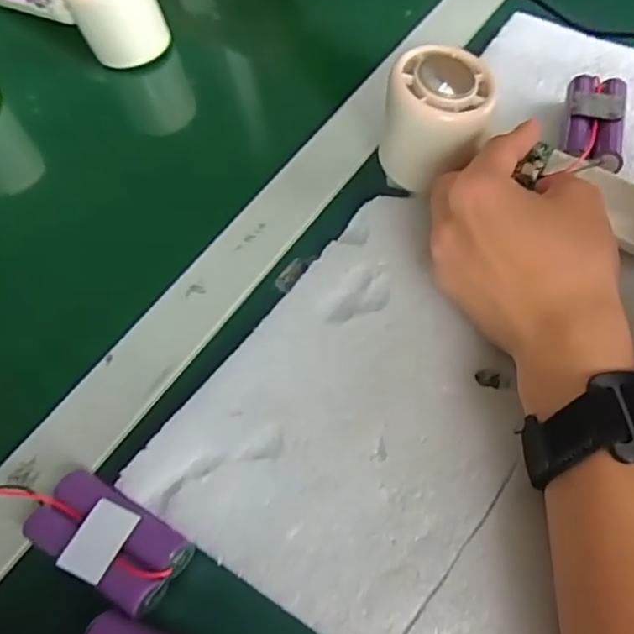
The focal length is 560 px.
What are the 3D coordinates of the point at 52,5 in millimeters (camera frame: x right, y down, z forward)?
(-181, -216, 472)

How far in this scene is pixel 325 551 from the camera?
228 millimetres

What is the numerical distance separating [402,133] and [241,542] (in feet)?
0.735

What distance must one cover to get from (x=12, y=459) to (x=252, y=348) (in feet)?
0.411

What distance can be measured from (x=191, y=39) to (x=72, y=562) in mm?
502

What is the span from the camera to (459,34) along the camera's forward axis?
44.0 centimetres

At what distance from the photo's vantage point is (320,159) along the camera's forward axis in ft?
1.231

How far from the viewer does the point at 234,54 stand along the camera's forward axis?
1.957 ft

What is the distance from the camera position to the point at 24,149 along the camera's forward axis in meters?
0.489

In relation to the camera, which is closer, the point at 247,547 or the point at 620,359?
the point at 620,359

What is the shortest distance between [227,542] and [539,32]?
15.07 inches

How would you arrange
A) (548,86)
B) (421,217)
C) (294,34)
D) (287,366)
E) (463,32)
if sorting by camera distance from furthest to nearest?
(294,34), (463,32), (548,86), (421,217), (287,366)

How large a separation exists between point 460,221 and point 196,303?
0.511 feet

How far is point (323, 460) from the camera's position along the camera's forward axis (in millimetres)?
251

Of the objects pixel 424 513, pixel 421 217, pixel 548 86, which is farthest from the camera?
pixel 548 86

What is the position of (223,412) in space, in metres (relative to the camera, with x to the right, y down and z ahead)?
(-0.042, 0.046, 0.270)

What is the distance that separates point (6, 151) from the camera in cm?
47.9

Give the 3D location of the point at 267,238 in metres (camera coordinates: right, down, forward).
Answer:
(-0.026, -0.043, 0.348)

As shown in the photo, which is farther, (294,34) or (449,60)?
(294,34)

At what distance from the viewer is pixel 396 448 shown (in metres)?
0.251

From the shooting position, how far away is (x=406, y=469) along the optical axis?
244mm

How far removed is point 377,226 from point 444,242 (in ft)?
0.246

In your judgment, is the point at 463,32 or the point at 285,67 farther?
the point at 285,67
